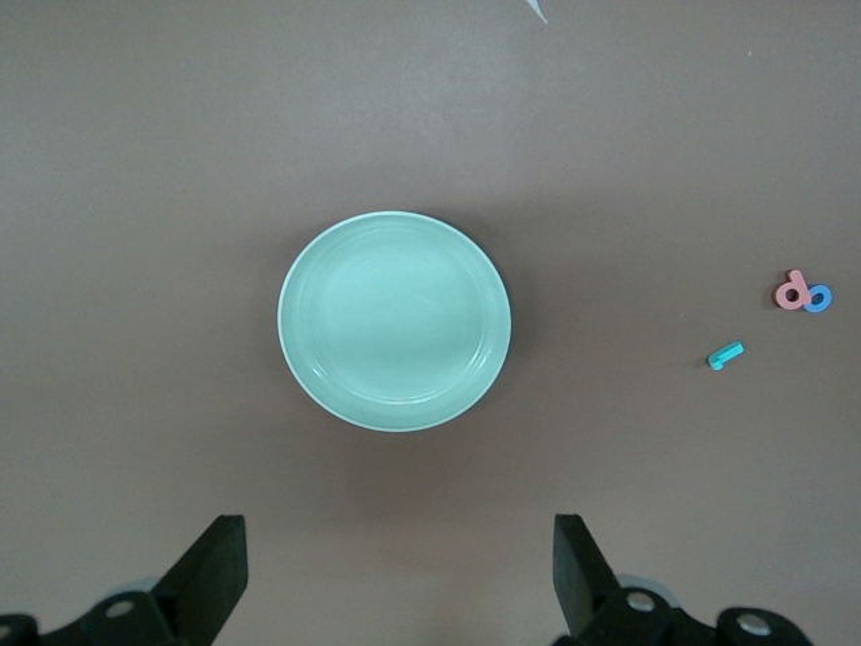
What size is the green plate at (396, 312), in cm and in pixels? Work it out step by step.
Real size ~ 19.5 cm
Opposite edges: (313, 240), (474, 401)
Apparent size = sqrt((474 - 313)**2 + (401 - 240)**2) = 228 px
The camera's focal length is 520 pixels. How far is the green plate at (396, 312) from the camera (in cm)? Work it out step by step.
Distance from the camera = focal length * real size / apparent size = 520 * 19.5 / 228 = 44.5 cm
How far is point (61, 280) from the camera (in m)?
0.456
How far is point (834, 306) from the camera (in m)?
0.462
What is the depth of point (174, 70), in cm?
40.5
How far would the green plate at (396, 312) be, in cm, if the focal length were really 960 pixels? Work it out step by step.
Distance from the camera = focal length * real size / apparent size = 960 * 19.5 / 228 = 82.1 cm
